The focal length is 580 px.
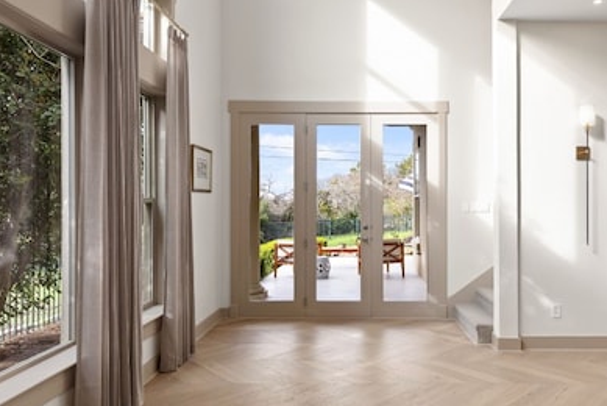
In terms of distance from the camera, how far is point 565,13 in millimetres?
4648

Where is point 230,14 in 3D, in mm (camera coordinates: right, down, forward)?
(-825, -2165, 6783)

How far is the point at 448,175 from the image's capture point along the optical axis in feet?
21.3

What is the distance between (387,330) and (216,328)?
1.81m

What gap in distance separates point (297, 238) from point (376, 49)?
2.36 metres

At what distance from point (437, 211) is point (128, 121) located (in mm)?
3899

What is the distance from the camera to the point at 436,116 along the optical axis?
257 inches

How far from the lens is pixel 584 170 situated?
4896mm

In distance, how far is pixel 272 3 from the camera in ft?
22.1

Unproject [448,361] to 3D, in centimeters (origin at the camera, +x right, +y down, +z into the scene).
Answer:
(121, 132, 471)

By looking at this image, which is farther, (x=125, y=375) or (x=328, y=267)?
(x=328, y=267)

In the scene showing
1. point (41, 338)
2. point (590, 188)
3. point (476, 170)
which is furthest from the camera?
point (476, 170)

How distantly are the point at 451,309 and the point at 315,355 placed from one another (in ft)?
6.91

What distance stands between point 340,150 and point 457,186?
1.41 metres

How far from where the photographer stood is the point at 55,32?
10.3 ft

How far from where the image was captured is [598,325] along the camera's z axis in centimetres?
488

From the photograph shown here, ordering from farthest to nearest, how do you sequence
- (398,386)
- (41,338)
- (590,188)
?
(590,188), (398,386), (41,338)

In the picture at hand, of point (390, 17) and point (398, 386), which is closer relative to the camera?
point (398, 386)

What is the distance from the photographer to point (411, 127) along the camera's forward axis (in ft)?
21.7

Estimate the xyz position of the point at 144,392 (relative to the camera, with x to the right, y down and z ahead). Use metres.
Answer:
(-1.06, 1.28, 4.06)

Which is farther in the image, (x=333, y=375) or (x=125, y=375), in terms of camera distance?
(x=333, y=375)

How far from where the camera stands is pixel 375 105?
657 cm

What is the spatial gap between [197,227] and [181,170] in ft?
3.86
